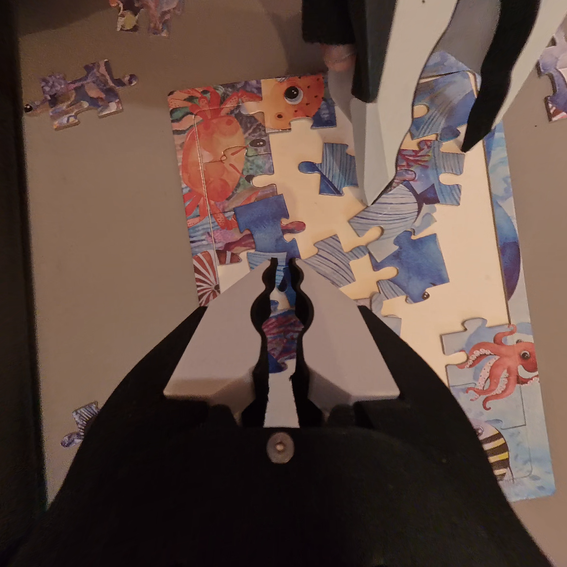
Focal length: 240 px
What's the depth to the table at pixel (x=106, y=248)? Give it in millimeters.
Estimated at 159 millimeters.
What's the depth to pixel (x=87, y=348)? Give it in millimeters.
Estimated at 160 millimeters.
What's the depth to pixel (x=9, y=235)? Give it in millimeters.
Estimated at 149 millimeters.
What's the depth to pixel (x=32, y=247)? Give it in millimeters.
Estimated at 159 millimeters.
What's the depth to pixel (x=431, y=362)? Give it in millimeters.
Estimated at 160 millimeters.
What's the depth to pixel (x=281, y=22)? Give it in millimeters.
Estimated at 157 millimeters.
